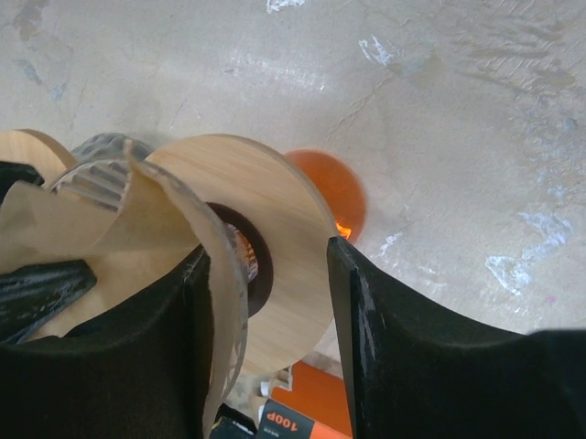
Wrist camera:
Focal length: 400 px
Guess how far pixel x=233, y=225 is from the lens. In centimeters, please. 17.4
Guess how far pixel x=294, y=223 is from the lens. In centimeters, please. 16.6
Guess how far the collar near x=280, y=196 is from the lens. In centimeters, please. 16.5
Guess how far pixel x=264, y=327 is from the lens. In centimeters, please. 18.4
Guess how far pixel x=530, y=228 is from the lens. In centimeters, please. 26.5
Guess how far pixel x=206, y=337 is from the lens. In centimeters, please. 11.8
